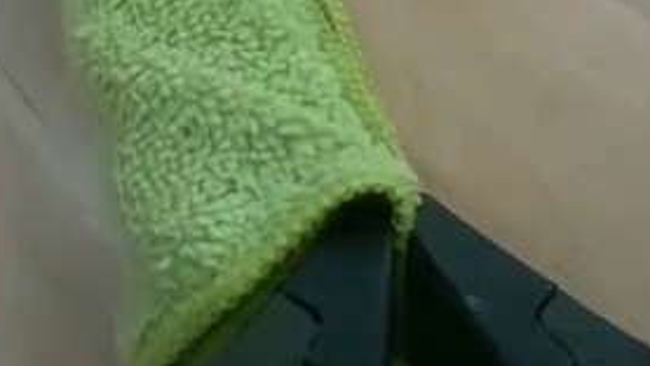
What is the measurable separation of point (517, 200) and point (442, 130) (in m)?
0.02

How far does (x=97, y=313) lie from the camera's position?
11.7 cm

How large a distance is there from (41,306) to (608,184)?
8.5 centimetres

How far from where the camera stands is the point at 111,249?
12.2 cm

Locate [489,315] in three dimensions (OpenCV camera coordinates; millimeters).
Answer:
(15, 12, 72)

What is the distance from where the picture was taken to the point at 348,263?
8.3 centimetres

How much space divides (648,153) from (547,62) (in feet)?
0.07

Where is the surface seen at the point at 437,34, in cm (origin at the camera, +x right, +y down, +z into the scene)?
(1.9, -2.5, 12.4)

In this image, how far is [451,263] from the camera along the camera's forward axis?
8.4cm

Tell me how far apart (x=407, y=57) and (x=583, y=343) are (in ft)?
0.22

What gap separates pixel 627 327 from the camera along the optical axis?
9.7 centimetres

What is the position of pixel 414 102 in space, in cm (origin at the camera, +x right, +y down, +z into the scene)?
(1.4, -1.3, 11.9)

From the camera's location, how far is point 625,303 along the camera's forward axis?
0.10 metres

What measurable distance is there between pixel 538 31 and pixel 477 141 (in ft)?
0.07

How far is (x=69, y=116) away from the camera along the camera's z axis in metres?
0.14

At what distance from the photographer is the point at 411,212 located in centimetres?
9.8

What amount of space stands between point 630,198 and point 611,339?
43mm

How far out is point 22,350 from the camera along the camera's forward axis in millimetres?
116
